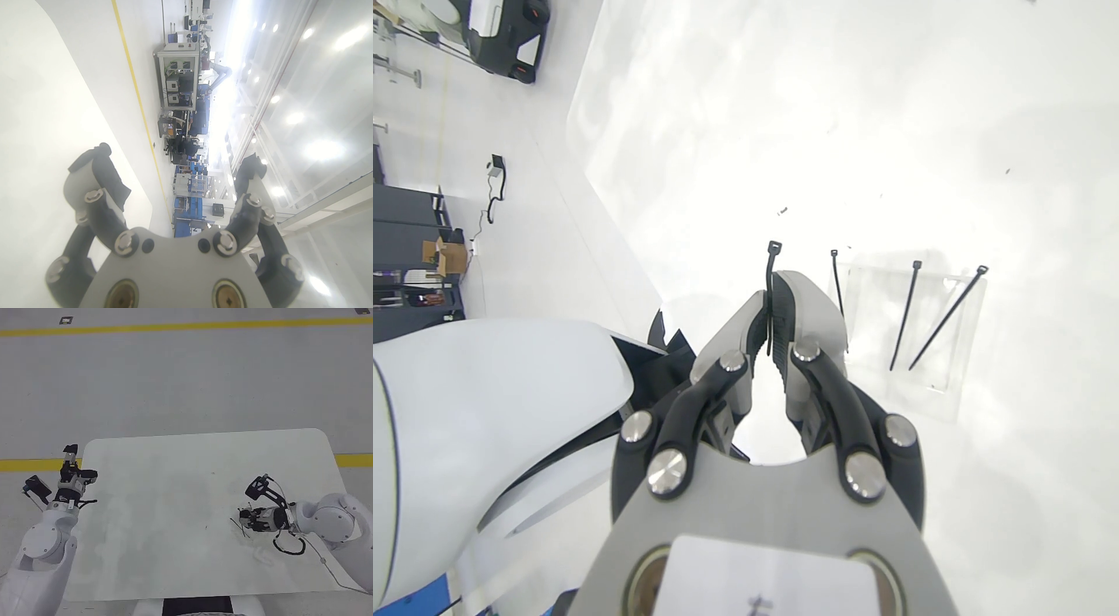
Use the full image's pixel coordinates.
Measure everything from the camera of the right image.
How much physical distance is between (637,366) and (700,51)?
650 mm

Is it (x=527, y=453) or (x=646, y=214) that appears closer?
(x=527, y=453)

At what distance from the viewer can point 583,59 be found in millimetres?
1681

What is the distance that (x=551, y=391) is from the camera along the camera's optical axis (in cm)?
29.7

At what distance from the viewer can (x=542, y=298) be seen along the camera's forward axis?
2218 mm

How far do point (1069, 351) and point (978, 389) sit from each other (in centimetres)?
5.5

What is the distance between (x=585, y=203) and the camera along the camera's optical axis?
1.814 metres

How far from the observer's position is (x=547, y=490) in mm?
277

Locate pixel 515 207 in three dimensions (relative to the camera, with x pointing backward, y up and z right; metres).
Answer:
(-2.418, 0.757, -2.354)

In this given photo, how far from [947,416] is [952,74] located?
9.77 inches

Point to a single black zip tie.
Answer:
(771, 266)

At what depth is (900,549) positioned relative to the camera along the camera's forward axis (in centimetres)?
4.8

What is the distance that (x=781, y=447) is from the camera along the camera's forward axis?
27.2cm

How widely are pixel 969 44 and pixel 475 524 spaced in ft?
1.812

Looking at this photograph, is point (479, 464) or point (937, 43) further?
point (479, 464)

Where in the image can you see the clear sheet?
(933,374)

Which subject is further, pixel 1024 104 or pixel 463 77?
pixel 463 77

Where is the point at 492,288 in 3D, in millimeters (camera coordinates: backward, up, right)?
(-2767, -9, -2936)

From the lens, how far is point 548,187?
81.71 inches
